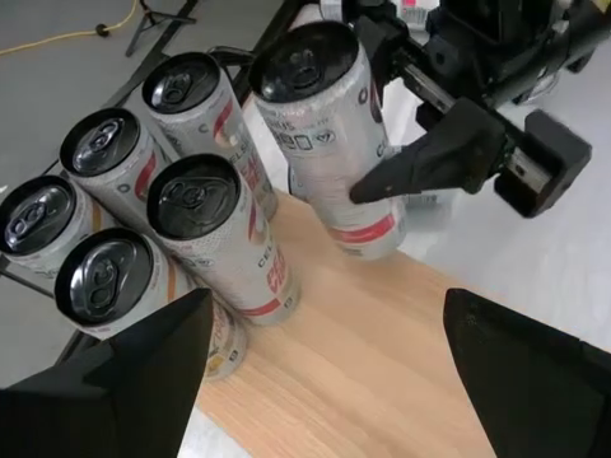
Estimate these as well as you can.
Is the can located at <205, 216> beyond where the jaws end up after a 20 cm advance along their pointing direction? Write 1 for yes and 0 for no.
0

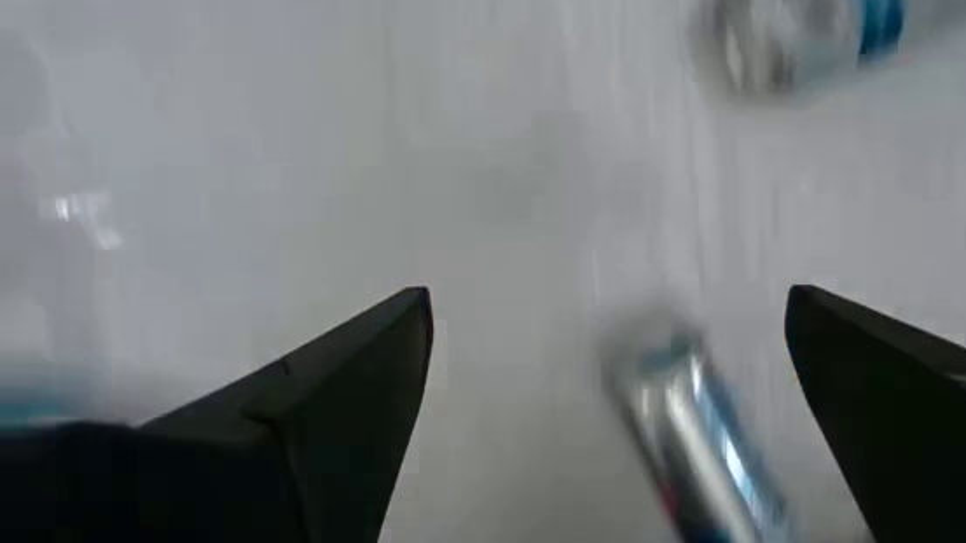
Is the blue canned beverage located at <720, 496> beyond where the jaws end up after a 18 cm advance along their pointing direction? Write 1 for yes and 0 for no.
0

